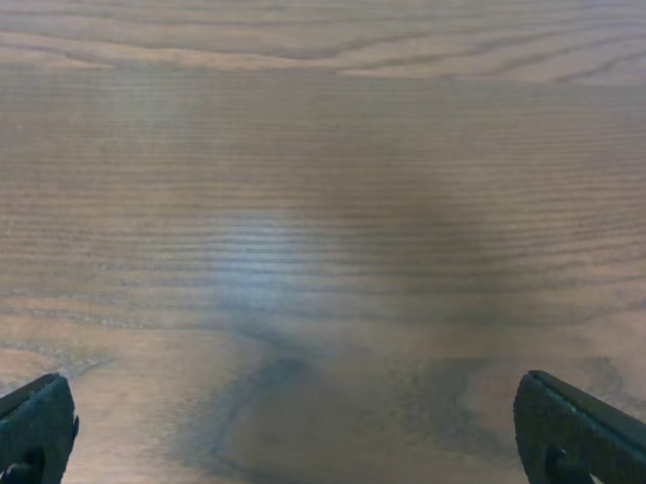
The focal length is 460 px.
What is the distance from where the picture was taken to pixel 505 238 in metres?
0.236

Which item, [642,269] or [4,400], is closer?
[4,400]

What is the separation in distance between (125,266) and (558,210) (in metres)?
0.220

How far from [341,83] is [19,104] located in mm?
186

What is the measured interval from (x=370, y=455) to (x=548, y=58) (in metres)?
0.283

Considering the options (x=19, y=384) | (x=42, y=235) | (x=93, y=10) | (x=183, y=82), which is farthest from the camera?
(x=93, y=10)

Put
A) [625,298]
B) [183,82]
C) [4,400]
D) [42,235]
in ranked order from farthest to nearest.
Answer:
[183,82] > [625,298] > [42,235] > [4,400]

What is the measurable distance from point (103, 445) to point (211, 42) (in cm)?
23.8

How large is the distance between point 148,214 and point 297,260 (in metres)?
0.076

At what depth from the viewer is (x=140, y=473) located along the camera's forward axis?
6.32 inches

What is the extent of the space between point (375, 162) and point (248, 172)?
0.069 m

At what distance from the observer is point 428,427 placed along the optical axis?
0.602 feet

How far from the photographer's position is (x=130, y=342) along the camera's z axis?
0.184 metres

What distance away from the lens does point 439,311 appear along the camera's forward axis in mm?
210

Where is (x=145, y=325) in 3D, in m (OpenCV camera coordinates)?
(-0.075, 0.036, 0.189)

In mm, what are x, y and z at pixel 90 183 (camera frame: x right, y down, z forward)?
(-117, -29, 221)

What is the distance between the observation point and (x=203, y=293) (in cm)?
20.0

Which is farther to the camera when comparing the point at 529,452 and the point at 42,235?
the point at 42,235

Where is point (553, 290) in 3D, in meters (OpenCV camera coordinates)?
(0.108, 0.023, 0.224)

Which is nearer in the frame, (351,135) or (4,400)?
(4,400)

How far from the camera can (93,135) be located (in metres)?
0.237

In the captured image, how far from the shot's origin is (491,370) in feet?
0.654

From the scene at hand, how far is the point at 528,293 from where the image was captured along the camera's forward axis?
221 millimetres
